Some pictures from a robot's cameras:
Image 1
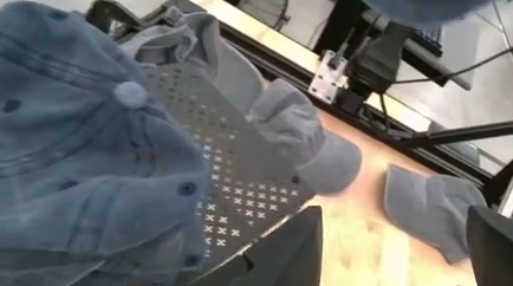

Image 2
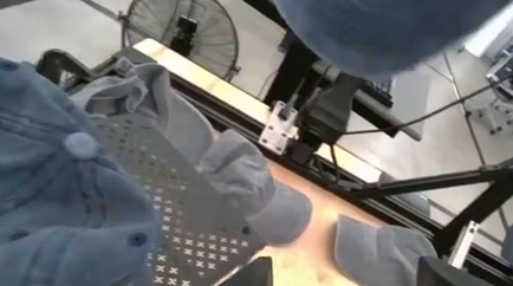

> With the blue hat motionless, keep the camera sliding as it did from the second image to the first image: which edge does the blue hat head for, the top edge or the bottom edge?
The top edge
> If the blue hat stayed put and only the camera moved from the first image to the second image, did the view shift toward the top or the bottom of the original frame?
The top
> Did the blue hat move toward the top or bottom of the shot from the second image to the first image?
Top
